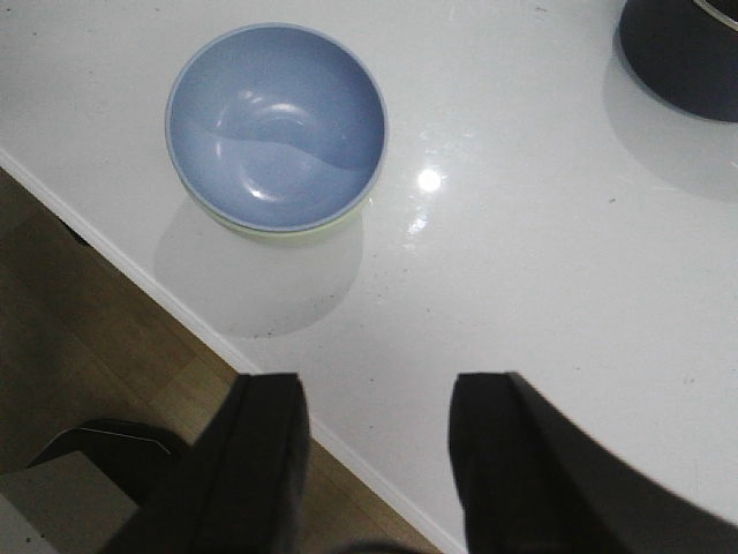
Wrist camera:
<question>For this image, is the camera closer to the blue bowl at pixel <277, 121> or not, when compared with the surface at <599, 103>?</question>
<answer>yes</answer>
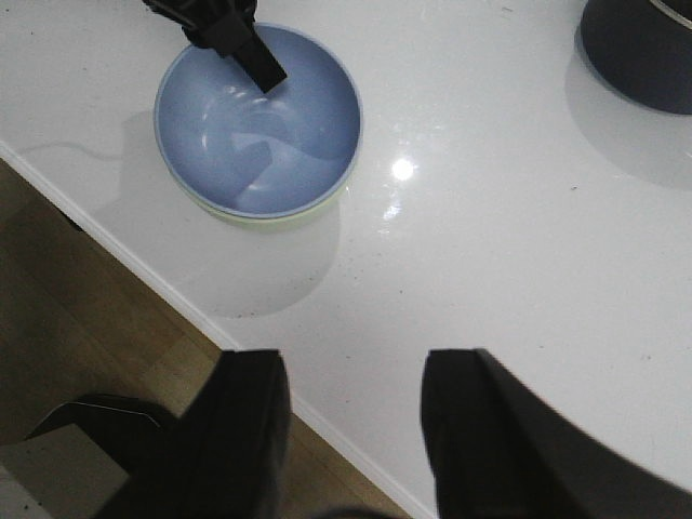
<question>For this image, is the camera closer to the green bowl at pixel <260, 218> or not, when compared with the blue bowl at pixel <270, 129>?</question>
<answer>yes</answer>
